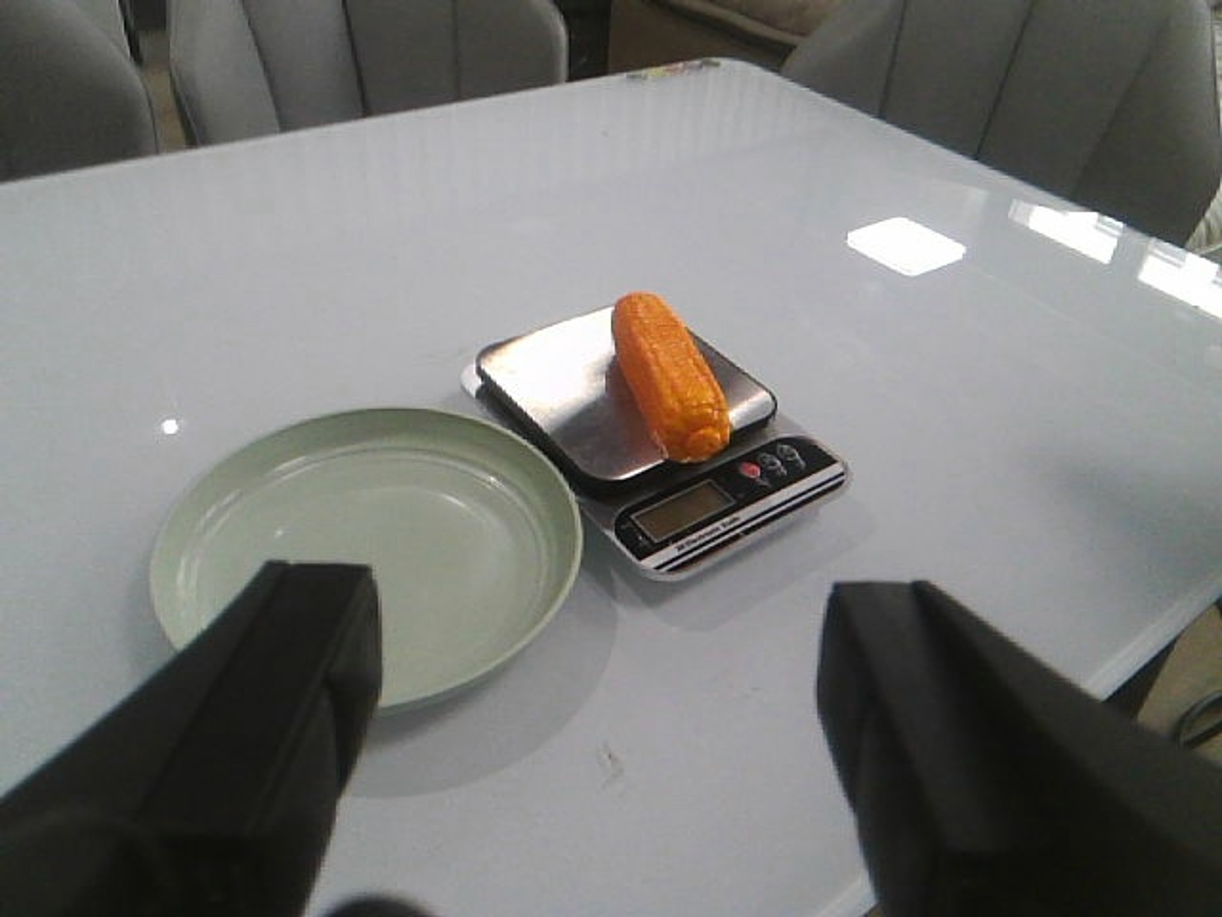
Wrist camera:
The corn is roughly 4 centimetres across.
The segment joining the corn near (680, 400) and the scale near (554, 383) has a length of 10 centimetres.
